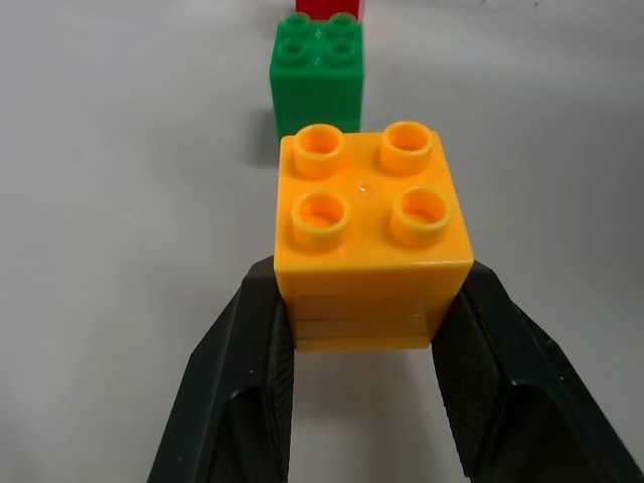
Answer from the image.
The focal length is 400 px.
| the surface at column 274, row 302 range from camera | 71 mm. |
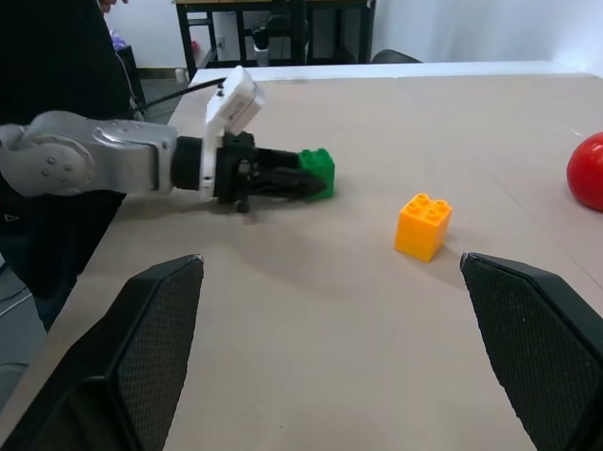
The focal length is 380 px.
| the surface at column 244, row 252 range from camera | 312 mm. |
